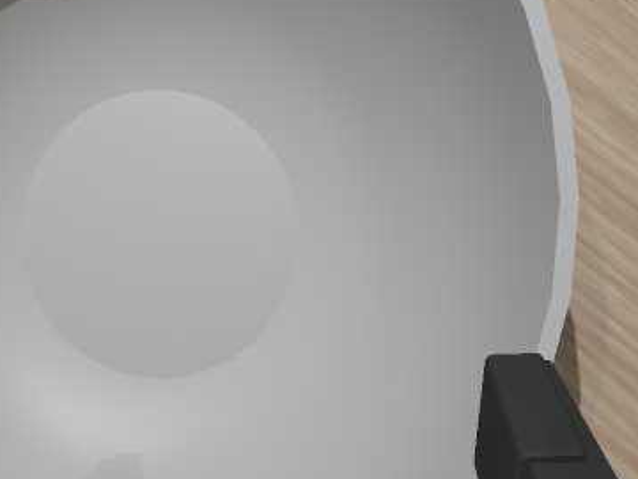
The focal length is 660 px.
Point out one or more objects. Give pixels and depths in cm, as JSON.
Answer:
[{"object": "bowl", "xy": [140, 272], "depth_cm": 17.3}]

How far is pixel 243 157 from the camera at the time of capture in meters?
0.171

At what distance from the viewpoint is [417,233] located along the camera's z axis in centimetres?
14.9

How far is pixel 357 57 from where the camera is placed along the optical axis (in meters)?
0.154

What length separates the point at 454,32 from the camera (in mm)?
130

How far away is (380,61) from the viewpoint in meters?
0.150

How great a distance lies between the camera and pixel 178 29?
171 mm

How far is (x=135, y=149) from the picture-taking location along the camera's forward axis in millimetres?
175
